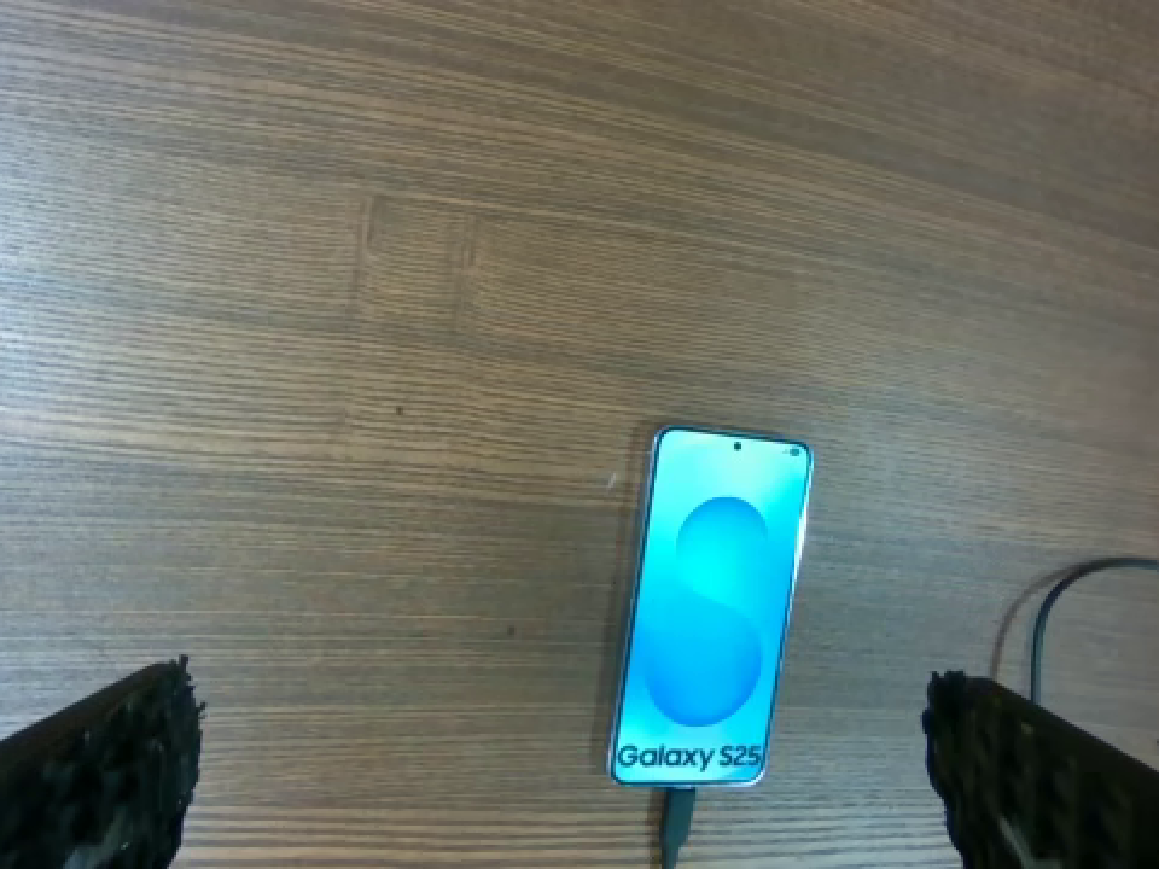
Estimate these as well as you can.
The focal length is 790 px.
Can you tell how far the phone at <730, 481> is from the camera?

Its depth is about 12.3 in.

